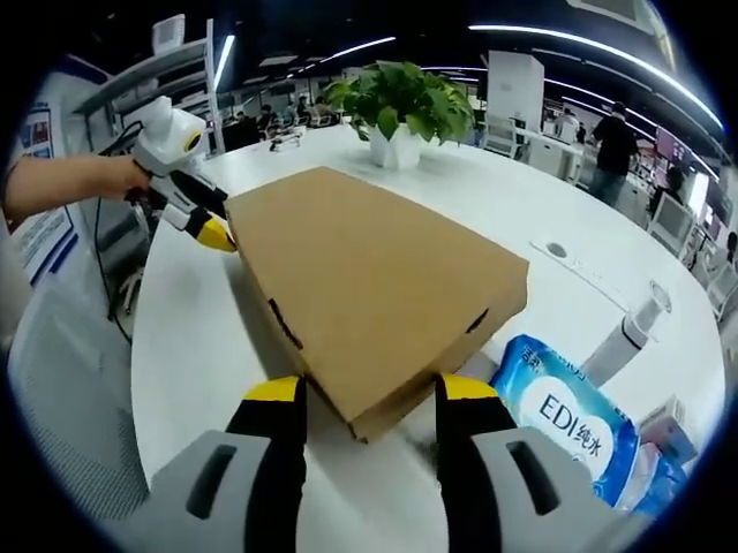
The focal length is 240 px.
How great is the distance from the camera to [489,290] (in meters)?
0.12

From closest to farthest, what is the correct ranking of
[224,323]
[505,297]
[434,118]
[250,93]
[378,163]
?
[505,297]
[224,323]
[434,118]
[378,163]
[250,93]

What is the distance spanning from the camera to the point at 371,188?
0.24 meters

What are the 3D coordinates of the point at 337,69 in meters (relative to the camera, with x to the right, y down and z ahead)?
(-0.892, -5.528, 4.859)

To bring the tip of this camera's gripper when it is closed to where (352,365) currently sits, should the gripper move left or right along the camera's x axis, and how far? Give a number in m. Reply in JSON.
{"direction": "left", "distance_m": 0.019}

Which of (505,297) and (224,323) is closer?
(505,297)

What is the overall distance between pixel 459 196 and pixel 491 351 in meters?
0.35

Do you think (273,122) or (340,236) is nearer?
(340,236)

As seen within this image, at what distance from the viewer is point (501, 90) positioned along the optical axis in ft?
11.45

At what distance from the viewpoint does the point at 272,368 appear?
0.19 m

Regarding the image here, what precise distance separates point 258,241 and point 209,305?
0.464 feet

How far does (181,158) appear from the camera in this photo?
0.20 meters

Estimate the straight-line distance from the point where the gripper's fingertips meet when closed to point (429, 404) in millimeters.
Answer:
67

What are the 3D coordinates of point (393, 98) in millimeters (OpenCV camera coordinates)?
(53, -387, 438)

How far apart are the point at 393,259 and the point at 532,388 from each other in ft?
0.44

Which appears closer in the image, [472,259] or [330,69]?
[472,259]

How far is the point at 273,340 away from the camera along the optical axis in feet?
0.70

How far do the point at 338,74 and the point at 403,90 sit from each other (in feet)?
22.41

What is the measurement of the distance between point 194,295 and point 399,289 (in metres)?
0.28

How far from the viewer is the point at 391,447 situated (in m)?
0.14

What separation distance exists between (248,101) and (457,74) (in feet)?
17.57

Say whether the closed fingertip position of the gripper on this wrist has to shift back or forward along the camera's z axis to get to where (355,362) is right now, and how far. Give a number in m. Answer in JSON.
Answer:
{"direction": "back", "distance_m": 0.029}

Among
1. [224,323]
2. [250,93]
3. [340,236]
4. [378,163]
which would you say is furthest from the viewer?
[250,93]

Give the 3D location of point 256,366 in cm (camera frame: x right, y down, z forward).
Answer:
(-10.2, 8.5, 19.0)

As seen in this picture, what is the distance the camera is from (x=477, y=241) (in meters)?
0.16

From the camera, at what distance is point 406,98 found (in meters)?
0.44

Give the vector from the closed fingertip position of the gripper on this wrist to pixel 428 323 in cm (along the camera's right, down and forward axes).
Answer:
(1.6, -3.1, -1.6)
